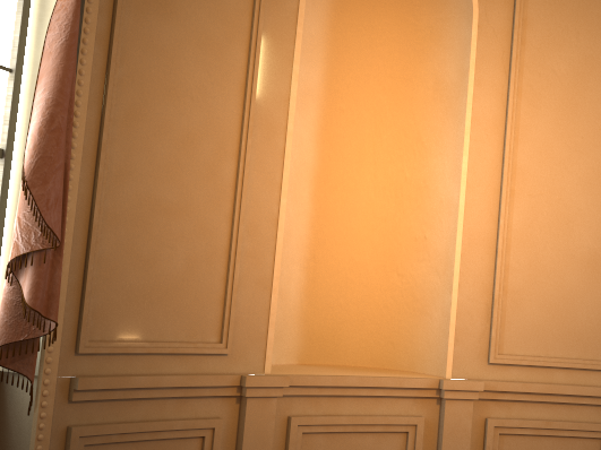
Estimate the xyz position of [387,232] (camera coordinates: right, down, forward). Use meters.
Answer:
(0.44, 0.04, 5.09)

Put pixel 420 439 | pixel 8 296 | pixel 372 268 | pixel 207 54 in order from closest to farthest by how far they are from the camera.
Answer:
pixel 8 296, pixel 207 54, pixel 420 439, pixel 372 268

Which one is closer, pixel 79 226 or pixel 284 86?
pixel 79 226

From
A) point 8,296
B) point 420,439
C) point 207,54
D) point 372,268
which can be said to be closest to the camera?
point 8,296

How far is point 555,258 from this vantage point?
193 inches

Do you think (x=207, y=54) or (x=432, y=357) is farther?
(x=432, y=357)

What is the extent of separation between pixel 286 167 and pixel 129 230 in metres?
0.80

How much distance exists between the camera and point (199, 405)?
13.8ft

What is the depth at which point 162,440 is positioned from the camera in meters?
4.11

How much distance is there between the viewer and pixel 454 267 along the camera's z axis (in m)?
4.80

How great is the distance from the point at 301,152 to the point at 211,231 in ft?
2.92

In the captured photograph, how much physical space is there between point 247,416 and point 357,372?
698mm

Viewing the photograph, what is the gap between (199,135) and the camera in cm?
419

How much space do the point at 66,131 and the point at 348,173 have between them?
1783mm

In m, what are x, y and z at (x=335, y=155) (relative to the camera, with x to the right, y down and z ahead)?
(0.18, -0.35, 5.09)

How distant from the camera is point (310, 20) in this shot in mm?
4960

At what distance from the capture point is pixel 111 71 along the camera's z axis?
12.7 feet

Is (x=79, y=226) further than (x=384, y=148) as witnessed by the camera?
No

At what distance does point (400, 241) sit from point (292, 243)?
557 millimetres

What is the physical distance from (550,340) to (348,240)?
113 cm

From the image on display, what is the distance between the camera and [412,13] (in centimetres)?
513

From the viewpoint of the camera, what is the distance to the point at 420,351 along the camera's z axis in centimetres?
495

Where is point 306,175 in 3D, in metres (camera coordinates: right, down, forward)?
(0.03, -0.24, 4.98)
